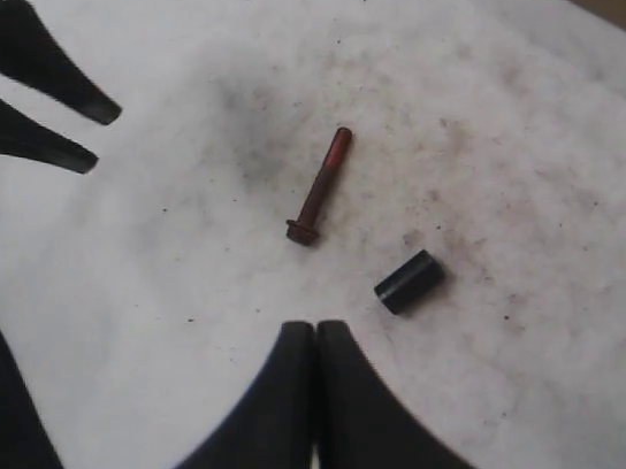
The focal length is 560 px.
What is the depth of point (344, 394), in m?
0.09
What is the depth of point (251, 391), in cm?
8.7
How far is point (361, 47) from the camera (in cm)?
34.8
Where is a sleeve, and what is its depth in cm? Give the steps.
Position in the image: (409, 282)
Endpoints: (382, 304), (436, 262)
Size in pixels = √((436 - 382)² + (304 - 262)²) = 68 px
Physical size ≈ 3.4 cm
Distance from the camera = focal length · physical size / size in pixels = 560 · 3.4 / 68 = 28.0 cm
